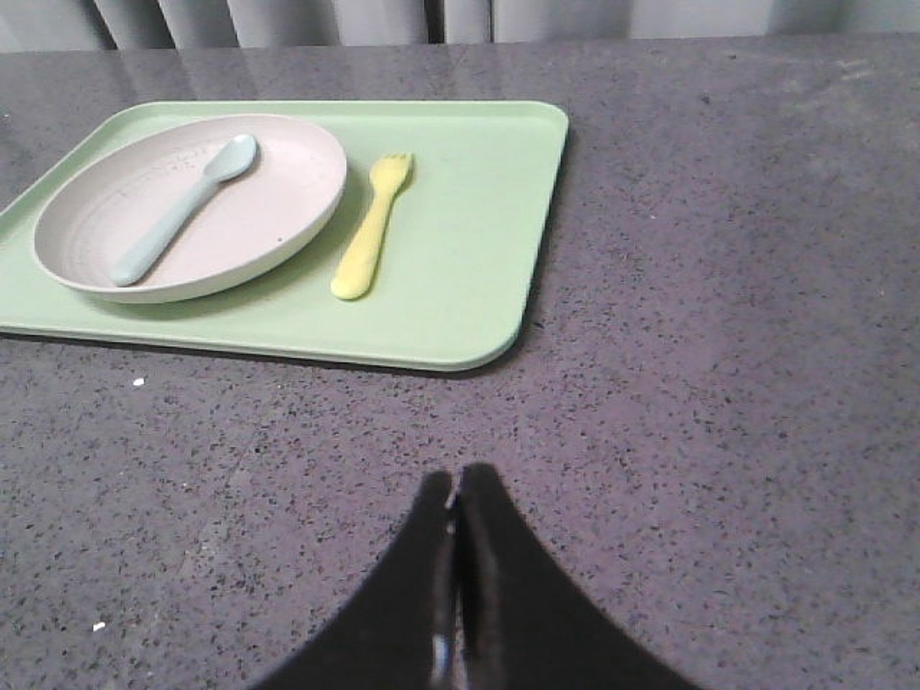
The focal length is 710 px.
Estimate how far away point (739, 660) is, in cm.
24.1
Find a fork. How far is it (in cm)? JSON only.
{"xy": [355, 269], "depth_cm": 40.9}
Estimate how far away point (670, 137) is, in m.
0.489
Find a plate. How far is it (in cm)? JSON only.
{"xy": [269, 212], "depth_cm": 46.6}
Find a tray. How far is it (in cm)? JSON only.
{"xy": [442, 309], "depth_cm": 38.4}
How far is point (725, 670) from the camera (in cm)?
24.0
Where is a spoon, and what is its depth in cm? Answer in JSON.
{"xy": [235, 158], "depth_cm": 50.6}
